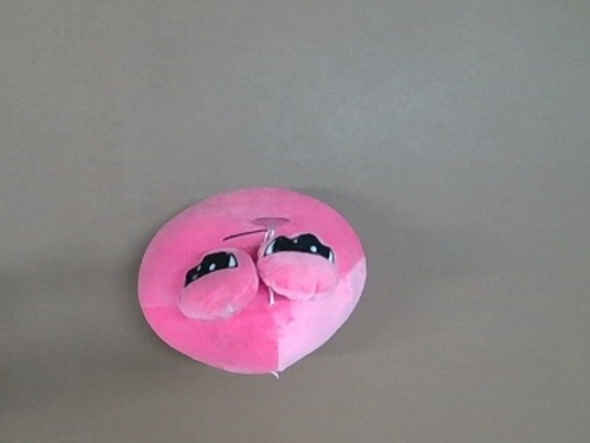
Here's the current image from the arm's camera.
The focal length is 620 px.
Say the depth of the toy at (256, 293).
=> 44 centimeters
